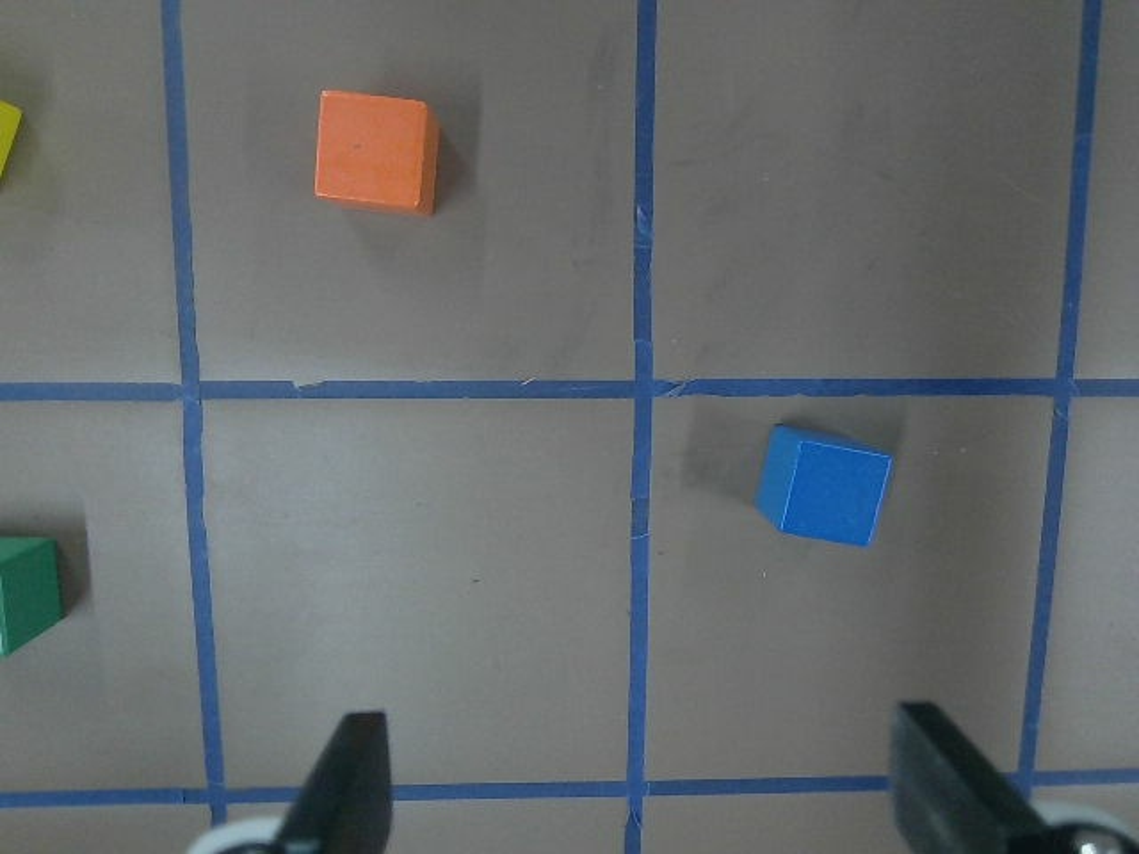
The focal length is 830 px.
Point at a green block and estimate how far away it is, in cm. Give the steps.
Position in the image: (29, 577)
Edge pixels: (31, 538), (31, 639)
Apparent span = 639 - 538 = 101 px
Real span ≈ 5.3 cm
Distance from the camera = focal length · real span / apparent span = 830 · 5.3 / 101 = 43.6 cm
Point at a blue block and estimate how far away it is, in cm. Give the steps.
Position in the image: (824, 481)
Edge pixels: (763, 473), (881, 501)
Apparent span = √((881 - 763)² + (501 - 473)²) = 121 px
Real span ≈ 6.3 cm
Distance from the camera = focal length · real span / apparent span = 830 · 6.3 / 121 = 43.2 cm
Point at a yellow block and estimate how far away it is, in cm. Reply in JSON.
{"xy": [9, 114], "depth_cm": 41.1}
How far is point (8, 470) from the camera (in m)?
0.450
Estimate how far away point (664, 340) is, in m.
0.452
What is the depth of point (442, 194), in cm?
43.7
